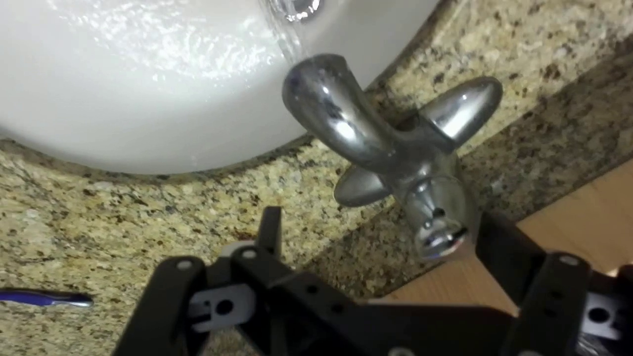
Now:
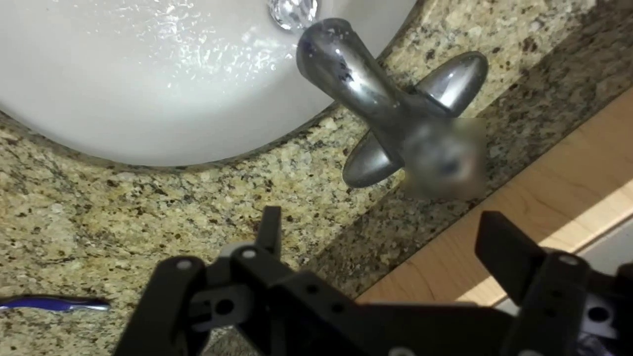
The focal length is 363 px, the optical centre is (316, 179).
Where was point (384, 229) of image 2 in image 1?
[373, 252]
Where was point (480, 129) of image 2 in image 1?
[484, 159]
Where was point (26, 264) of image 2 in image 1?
[5, 262]
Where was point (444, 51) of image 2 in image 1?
[455, 75]
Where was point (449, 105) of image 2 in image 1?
[452, 135]
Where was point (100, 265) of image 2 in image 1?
[81, 265]
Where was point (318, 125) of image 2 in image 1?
[310, 144]
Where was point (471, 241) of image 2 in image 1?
[460, 287]
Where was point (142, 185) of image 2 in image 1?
[121, 195]
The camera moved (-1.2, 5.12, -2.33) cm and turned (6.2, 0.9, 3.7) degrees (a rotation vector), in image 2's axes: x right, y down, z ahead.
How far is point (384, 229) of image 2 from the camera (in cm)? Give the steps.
In image 1: (373, 252)
Lens distortion: small
Without the rotation = (373, 252) rotated by (-6.2, -0.9, -3.7) degrees = (375, 290)
Shift in y = 290 - 229 = 61 px
Pixels from centre = 290 - 179 = 111 px
Depth = (focal length * move down - pixels from centre * move ahead) / shift = (363 * 5.12 - 111 * (-2.33)) / 61 = (1858.56 - (-258.63)) / 61 = 2117.19 / 61 = 34.7 cm
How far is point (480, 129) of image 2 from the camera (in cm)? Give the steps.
In image 1: (484, 159)
Lens distortion: small
Without the rotation = (484, 159) rotated by (-6.2, -0.9, -3.7) degrees = (476, 188)
Shift in y = 188 - 129 = 59 px
Pixels from centre = 188 - 179 = 9 px
Depth = (focal length * move down - pixels from centre * move ahead) / shift = (363 * 5.12 - 9 * (-2.33)) / 59 = (1858.56 - (-20.97)) / 59 = 1879.53 / 59 = 31.9 cm
